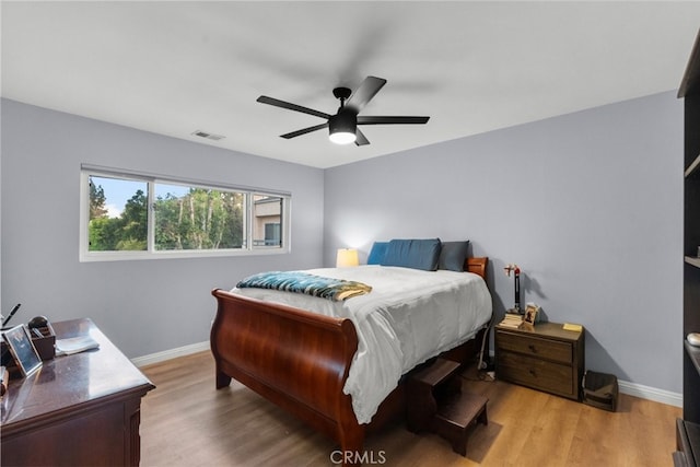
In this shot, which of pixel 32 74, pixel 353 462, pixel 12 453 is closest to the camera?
pixel 12 453

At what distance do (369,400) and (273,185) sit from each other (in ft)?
10.7

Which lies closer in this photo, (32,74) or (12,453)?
(12,453)

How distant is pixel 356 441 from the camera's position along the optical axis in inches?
64.4

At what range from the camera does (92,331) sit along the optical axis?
1549 millimetres

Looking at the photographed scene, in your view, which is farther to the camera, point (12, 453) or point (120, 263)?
point (120, 263)

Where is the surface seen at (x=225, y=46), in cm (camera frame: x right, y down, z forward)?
(-71, -107, 183)

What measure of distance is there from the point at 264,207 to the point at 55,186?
82.4 inches

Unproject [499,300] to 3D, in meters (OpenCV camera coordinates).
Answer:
(1.48, 0.66, 3.17)

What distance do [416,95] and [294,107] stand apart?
99 cm

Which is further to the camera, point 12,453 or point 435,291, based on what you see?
point 435,291

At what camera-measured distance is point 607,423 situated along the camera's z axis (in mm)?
2127

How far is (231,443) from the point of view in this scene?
193 cm

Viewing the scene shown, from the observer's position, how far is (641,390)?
8.09ft

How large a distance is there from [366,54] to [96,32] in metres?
1.47

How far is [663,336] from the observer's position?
239cm

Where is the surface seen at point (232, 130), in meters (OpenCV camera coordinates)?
(-1.18, -1.03, 3.20)

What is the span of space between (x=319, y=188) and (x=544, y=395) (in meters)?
3.71

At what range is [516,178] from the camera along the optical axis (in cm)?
310

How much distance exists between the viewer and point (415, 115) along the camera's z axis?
2.81 metres

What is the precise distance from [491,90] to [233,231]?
3.17 metres

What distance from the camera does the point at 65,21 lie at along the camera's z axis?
1623mm

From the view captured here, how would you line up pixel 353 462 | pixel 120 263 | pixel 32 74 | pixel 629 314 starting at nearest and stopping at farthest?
pixel 353 462, pixel 32 74, pixel 629 314, pixel 120 263
